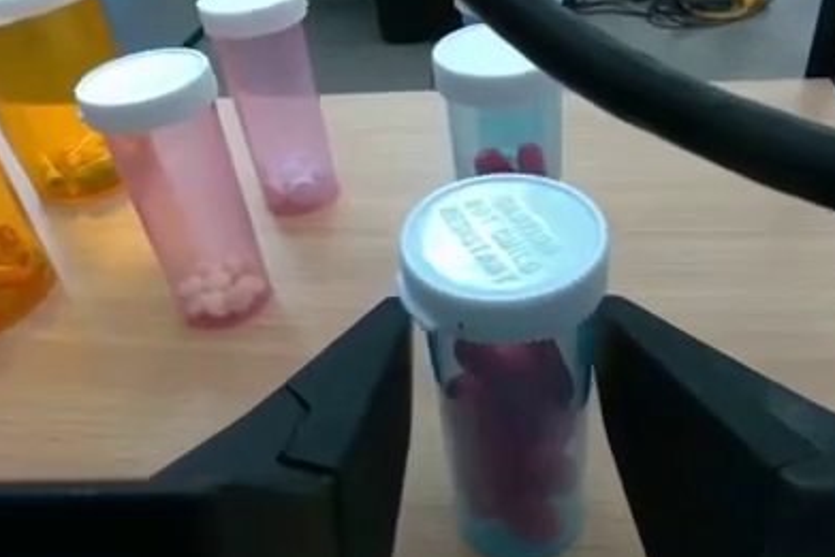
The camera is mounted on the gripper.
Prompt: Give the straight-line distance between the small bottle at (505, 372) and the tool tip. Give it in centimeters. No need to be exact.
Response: 2 centimeters

